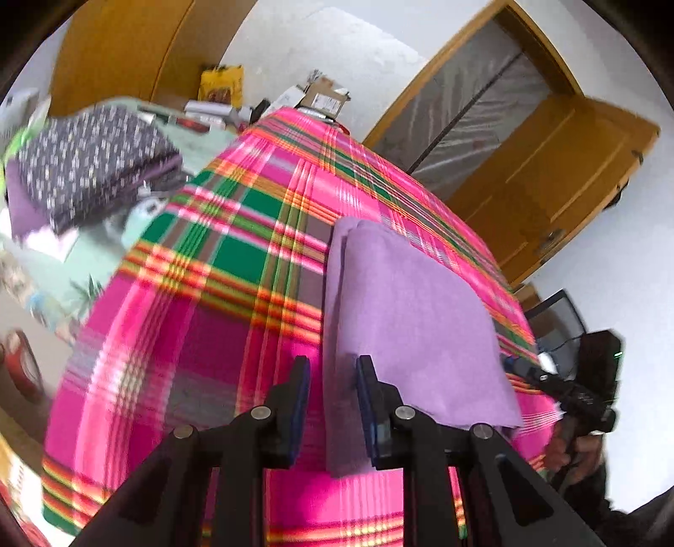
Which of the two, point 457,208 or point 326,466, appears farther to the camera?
point 457,208

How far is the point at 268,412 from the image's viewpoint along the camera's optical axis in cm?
7.6

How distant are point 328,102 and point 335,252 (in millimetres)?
1177

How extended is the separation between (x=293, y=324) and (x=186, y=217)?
0.378ft

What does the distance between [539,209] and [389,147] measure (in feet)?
3.429

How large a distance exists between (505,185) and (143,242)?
1.713m

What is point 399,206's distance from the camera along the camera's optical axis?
1.396 ft

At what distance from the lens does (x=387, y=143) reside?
4.892 ft

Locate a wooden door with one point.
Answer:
(560, 180)

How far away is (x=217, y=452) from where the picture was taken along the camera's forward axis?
0.062 metres

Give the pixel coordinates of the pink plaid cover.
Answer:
(202, 328)

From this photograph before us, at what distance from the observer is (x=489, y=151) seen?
4.700ft

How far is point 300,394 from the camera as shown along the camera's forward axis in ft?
0.295

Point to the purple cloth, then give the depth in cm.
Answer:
(404, 319), 18.8 cm

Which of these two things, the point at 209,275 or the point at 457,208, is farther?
the point at 457,208

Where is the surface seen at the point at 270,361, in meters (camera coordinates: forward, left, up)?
(0.144, 0.037, -0.038)

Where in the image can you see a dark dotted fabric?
(88,164)

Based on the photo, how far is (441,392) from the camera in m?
0.165

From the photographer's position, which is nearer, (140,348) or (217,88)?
(140,348)

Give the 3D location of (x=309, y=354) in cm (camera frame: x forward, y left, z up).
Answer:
(16.1, 1.6, -3.8)

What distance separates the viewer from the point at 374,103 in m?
1.076
